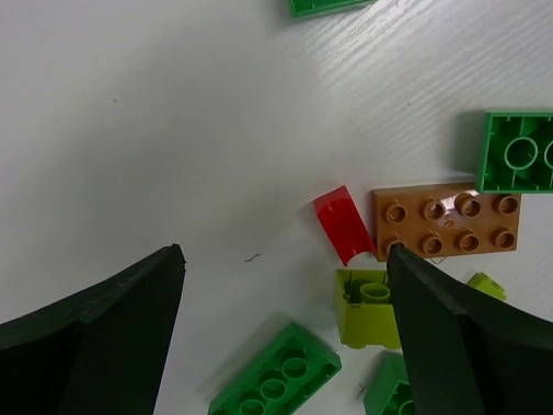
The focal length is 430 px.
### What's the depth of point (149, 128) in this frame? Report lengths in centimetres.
The camera sees point (149, 128) at a depth of 18.0 cm.

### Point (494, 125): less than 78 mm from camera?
No

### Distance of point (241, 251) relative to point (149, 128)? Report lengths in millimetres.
In the real scene, point (149, 128) and point (241, 251) are separated by 66 mm, point to point.

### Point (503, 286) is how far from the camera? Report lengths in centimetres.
From the lens, point (503, 286) is about 20.1 cm away.

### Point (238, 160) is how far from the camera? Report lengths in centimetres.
Relative to the camera, point (238, 160) sits at a depth of 18.4 cm.

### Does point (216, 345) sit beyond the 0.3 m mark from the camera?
No

